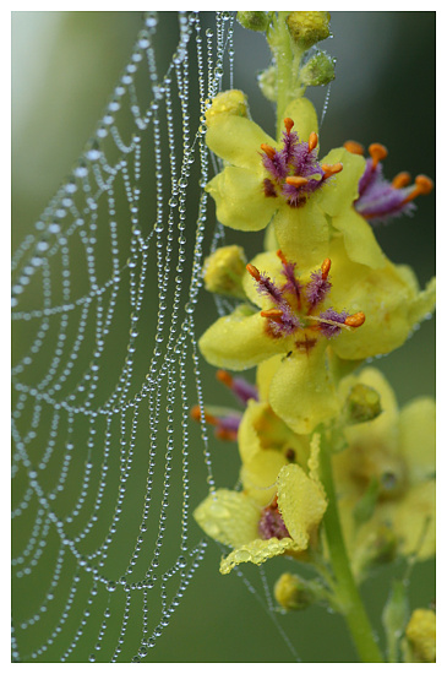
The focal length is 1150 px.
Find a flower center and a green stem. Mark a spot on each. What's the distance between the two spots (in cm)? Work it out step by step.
Flower center: at (301, 305), depth ~ 10.9 cm
Green stem: at (344, 571), depth ~ 11.2 cm
Difference across the image ~ 2.6 cm
Depth difference = 11.2 - 10.9 = 0.3 cm
Total distance = sqrt(difference across the image**2 + depth difference**2) = sqrt(2.6**2 + 0.3**2) = 2.6 cm
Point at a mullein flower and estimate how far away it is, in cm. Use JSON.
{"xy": [315, 326], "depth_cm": 10.9}
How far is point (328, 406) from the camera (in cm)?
10.9
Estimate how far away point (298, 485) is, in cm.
10.6
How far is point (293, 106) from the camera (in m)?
0.108
